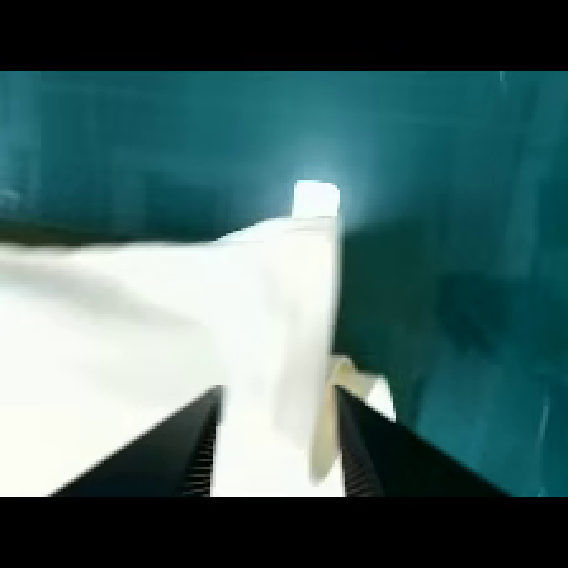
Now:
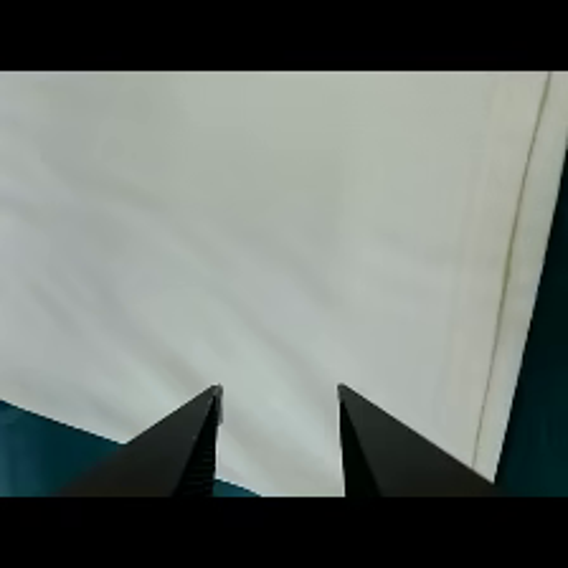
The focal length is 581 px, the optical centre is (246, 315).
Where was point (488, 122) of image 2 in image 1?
out of view
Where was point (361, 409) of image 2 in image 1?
on the gripper
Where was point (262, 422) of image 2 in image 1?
out of view
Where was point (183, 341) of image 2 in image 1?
out of view
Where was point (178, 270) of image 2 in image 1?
out of view
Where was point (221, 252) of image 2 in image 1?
out of view
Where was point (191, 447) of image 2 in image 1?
on the gripper
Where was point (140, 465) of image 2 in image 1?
on the gripper
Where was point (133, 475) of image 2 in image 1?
on the gripper
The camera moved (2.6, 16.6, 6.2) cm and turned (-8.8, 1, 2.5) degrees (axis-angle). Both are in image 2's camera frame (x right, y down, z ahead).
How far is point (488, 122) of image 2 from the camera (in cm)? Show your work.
Same point in image 1: out of view, so can't triangulate
Depth by eye: about 23.4 cm
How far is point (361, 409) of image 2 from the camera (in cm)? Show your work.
Same point in image 1: it moves with the camera, so can't triangulate
Depth by eye: about 14.6 cm
